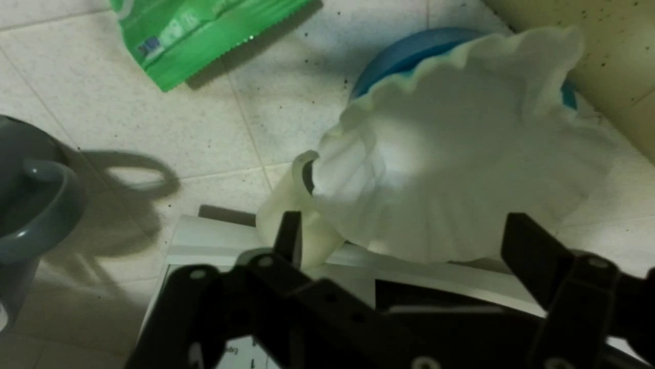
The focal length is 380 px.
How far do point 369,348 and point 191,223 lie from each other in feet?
0.66

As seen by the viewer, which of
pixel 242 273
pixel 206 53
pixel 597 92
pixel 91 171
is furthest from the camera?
pixel 91 171

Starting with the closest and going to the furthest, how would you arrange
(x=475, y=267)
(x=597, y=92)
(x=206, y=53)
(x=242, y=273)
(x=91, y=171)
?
1. (x=242, y=273)
2. (x=206, y=53)
3. (x=597, y=92)
4. (x=91, y=171)
5. (x=475, y=267)

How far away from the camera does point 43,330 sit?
1.347ft

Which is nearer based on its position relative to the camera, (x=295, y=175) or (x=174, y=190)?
(x=295, y=175)

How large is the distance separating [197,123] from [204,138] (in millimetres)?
12

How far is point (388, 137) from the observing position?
19.1cm

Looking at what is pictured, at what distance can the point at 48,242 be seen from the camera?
0.18m

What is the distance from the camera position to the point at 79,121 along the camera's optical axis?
22.1 centimetres

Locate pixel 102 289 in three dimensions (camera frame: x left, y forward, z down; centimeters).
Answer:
(21.5, 35.4, 9.7)

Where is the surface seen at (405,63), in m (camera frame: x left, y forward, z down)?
(-0.034, 0.171, -0.056)

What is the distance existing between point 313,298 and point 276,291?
14 mm

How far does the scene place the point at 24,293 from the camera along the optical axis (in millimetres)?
184

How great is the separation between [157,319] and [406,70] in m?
0.14

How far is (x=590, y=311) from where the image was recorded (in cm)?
8.7

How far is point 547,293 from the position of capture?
129 millimetres

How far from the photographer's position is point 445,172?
205 millimetres

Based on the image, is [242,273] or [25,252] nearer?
[242,273]

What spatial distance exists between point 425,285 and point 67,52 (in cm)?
26.1

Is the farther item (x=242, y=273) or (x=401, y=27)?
(x=401, y=27)

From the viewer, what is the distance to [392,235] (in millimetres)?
207

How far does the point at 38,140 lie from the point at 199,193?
9.6 cm

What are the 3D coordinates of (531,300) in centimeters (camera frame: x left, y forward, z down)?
(-15.6, 29.3, 8.9)
